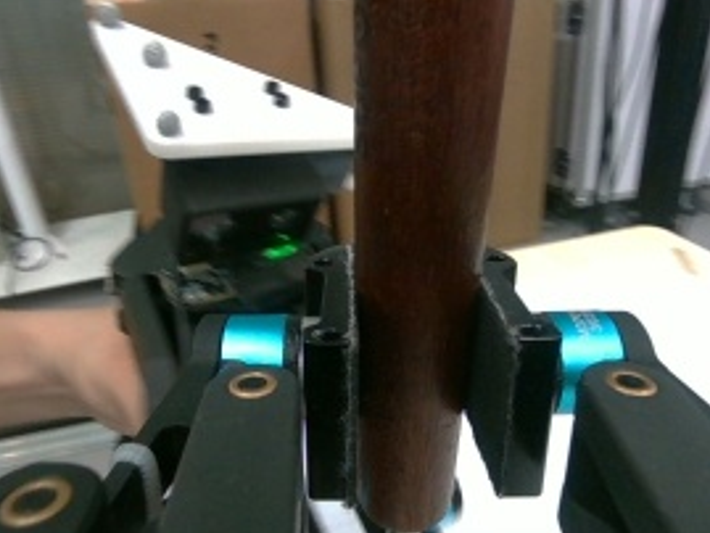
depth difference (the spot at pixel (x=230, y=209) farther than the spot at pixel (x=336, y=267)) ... 6.8 cm
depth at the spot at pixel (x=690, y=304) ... 51.4 cm
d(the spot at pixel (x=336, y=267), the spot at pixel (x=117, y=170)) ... 265.9 cm
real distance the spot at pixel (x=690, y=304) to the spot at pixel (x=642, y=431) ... 52.8 cm
